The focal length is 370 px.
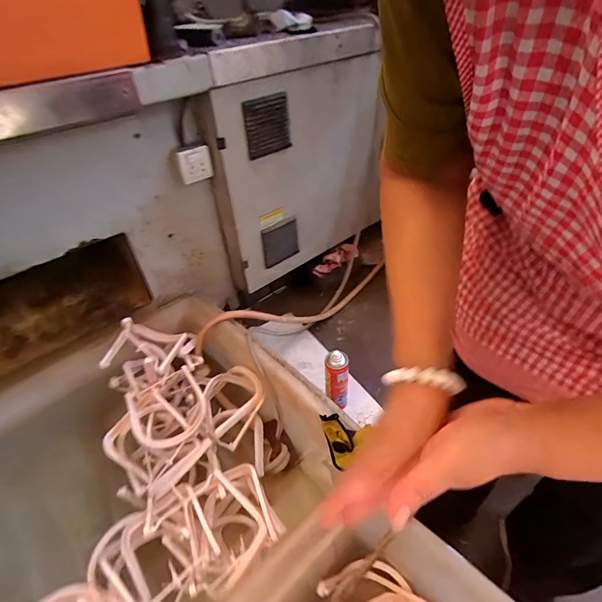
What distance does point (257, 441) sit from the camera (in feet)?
2.97

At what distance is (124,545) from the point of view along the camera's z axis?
758 mm

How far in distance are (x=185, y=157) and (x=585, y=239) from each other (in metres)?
0.98

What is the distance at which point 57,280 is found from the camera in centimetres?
111.1

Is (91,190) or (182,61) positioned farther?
(91,190)

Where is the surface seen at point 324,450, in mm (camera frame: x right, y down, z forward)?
(62, 395, 966)

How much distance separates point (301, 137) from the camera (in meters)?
1.16

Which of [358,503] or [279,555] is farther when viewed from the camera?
[279,555]

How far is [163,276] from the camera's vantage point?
3.881 feet

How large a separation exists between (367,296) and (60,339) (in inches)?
41.79

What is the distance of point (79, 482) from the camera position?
3.142 feet

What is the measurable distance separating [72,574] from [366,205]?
1.46 metres

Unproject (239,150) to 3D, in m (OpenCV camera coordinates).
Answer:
(-0.179, -0.441, 1.073)

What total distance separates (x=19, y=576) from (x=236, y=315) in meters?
0.75

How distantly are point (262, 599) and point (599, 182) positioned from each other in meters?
0.71

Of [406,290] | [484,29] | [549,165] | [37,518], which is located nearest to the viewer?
[484,29]

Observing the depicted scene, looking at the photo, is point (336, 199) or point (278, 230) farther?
point (336, 199)

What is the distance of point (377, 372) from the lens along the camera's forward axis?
116.2 centimetres

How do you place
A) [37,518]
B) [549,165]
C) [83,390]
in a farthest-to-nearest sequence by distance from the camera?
[83,390] → [37,518] → [549,165]

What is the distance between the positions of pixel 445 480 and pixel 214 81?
39.91 inches

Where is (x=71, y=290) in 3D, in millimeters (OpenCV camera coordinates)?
(-706, -32, 1127)

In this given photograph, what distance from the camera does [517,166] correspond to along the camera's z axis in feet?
0.79

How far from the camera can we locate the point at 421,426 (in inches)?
11.43
